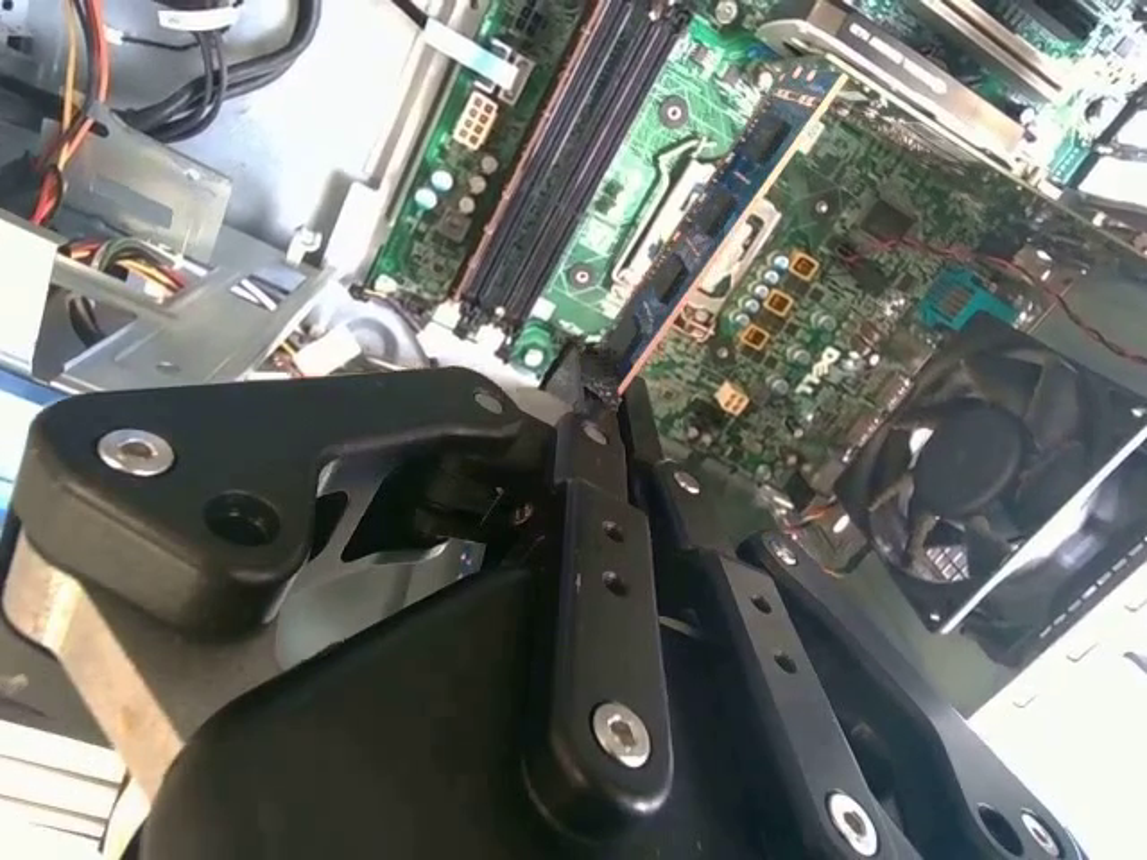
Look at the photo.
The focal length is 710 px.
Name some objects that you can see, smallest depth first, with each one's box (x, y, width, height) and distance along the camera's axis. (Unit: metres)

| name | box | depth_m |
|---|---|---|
| metal bracket | [56, 262, 279, 130] | 0.219 |
| black cooling fan | [837, 315, 310, 343] | 0.239 |
| metal bracket | [65, 104, 166, 156] | 0.243 |
| black cable bundle | [120, 0, 203, 142] | 0.271 |
| black RAM slot | [459, 2, 229, 329] | 0.281 |
| green computer motherboard | [373, 0, 774, 489] | 0.308 |

